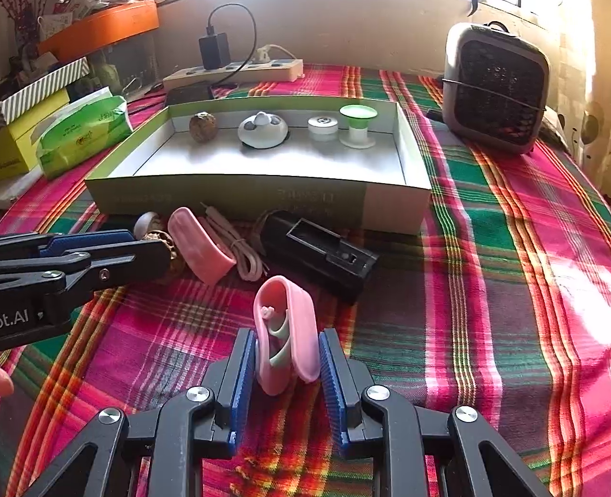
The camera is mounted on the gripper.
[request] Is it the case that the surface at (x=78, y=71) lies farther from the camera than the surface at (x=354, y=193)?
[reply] yes
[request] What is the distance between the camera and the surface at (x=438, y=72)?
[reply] About 48.2 cm.
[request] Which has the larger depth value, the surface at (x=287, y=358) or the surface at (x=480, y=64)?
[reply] The surface at (x=480, y=64) is the more distant one.
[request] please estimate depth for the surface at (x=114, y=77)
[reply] Maybe 43.0 cm.
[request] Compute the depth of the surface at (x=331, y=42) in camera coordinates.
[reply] About 48.9 cm.
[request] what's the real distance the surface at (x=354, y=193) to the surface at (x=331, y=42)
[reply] Approximately 50.9 cm.
